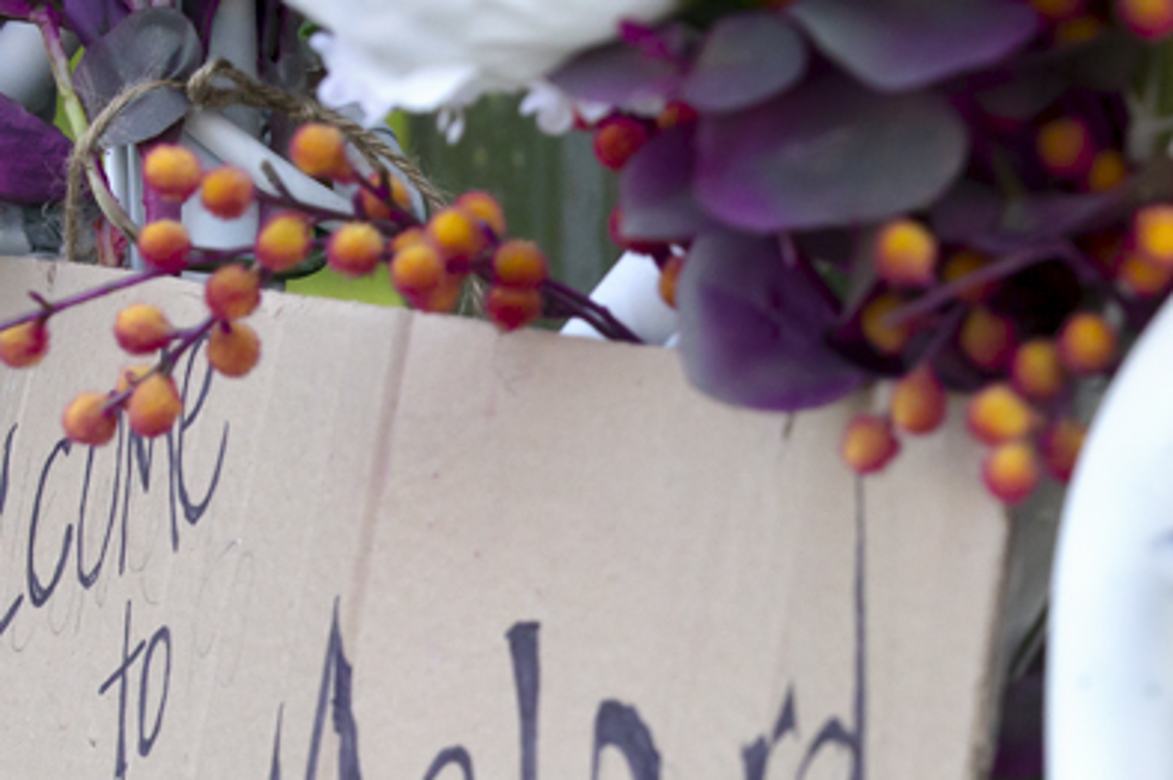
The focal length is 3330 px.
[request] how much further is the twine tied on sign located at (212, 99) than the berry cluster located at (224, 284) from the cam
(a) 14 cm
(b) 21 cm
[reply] (a)
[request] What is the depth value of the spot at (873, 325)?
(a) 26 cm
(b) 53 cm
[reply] (b)
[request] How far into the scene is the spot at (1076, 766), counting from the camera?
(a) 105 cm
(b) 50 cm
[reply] (b)
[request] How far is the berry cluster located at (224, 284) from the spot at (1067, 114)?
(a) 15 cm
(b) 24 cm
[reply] (a)
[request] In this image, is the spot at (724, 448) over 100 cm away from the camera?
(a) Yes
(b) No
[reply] (b)
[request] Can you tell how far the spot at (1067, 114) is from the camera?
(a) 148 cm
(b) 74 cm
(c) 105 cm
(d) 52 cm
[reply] (d)
